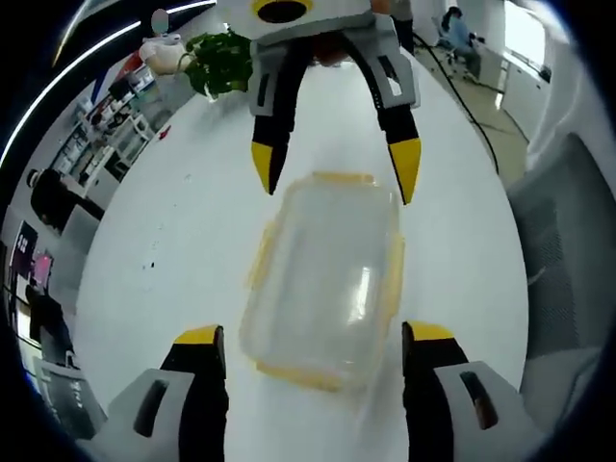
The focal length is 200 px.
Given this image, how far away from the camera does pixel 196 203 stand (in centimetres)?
33.0

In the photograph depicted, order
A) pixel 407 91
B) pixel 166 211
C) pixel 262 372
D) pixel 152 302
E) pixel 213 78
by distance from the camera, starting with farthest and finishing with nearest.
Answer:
pixel 213 78
pixel 166 211
pixel 152 302
pixel 262 372
pixel 407 91

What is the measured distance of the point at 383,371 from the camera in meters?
0.160

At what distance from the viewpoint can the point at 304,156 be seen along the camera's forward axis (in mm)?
320

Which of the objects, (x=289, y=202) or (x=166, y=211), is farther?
(x=166, y=211)

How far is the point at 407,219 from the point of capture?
9.09 inches

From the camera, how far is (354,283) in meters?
0.211

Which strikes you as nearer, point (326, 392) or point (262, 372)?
point (326, 392)

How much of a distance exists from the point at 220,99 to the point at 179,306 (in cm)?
74.0

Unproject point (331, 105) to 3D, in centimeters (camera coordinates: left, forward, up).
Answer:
(-4.1, 39.0, 28.2)

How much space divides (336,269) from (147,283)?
336 millimetres

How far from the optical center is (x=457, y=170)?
24.7 cm

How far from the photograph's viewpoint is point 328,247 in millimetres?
237

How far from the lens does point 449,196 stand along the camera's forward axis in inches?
9.10

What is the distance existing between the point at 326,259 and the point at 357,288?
4.8 centimetres

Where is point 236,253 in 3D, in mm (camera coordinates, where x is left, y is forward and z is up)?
(103, 260, -29)

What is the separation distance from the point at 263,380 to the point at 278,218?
0.677 ft
